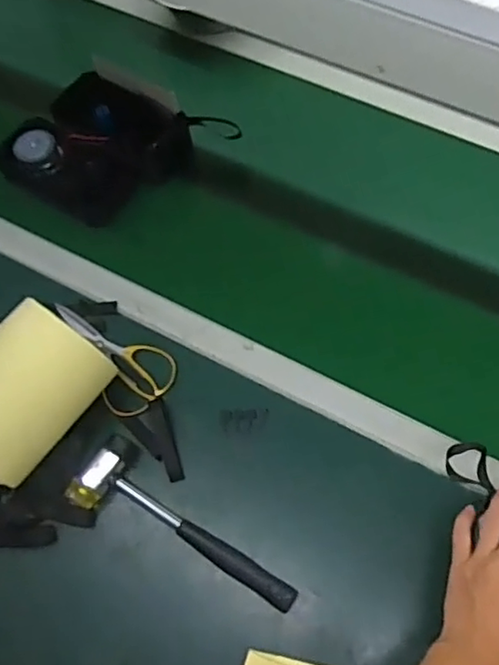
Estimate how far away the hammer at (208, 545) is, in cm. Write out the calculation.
Edges: (72, 478), (297, 593)
True size across the view ~ 25.6 cm
Apparent size = sqrt((297 - 72)**2 + (593 - 478)**2) = 253 px
Focal length ~ 620 px
Depth = focal length * true size / apparent size = 620 * 25.6 / 253 = 62.7 cm
